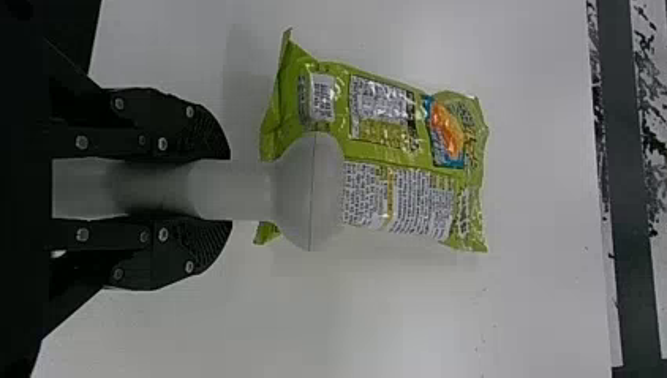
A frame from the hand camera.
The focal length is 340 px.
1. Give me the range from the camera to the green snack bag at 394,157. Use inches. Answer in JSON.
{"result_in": 11.1}
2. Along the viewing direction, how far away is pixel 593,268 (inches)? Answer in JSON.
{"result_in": 17.5}
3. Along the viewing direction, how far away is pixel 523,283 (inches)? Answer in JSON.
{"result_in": 15.5}
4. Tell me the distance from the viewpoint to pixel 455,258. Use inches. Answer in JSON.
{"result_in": 14.2}
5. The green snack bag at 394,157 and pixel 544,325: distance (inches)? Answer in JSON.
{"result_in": 11.6}
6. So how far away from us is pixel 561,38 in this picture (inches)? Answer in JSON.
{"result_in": 18.9}
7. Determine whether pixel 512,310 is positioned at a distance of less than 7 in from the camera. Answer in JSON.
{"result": false}
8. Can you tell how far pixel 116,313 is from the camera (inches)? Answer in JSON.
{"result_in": 9.6}
